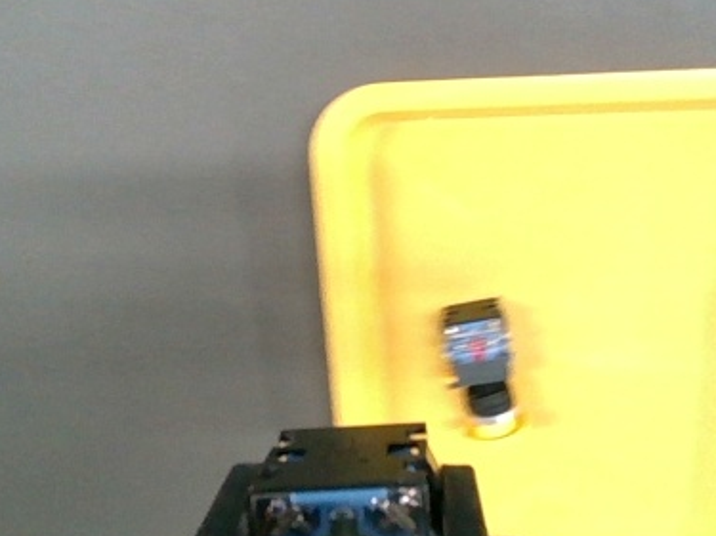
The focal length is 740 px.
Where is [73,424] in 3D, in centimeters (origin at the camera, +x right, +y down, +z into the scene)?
(-18.8, 10.3, 49.6)

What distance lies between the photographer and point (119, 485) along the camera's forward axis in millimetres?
508

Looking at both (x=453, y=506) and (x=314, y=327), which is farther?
(x=314, y=327)

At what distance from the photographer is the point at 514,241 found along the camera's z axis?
0.41m

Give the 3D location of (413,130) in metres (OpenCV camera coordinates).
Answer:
(0.030, -0.074, 0.394)

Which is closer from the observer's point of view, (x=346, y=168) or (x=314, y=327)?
(x=346, y=168)

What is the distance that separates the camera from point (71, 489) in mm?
515

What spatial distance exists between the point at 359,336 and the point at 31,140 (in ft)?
0.72

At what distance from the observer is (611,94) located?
1.158 feet

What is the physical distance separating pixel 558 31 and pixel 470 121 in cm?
6.3

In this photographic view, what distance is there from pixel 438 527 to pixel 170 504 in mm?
412

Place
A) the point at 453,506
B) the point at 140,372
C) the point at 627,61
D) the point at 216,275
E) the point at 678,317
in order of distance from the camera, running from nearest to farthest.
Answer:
the point at 453,506, the point at 627,61, the point at 678,317, the point at 216,275, the point at 140,372

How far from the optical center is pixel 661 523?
0.46 m

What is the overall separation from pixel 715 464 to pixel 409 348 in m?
0.20

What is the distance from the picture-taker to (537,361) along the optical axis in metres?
0.43

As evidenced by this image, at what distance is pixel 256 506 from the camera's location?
138mm

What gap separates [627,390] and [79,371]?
13.44 inches

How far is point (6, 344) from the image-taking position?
0.48m

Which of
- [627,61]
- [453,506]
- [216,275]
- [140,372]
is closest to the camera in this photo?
[453,506]

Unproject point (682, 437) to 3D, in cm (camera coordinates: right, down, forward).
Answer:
(19.6, 10.3, 43.9)

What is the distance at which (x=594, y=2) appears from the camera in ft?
1.20

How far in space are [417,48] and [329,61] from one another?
4.7 cm

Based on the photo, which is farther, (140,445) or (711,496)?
(140,445)
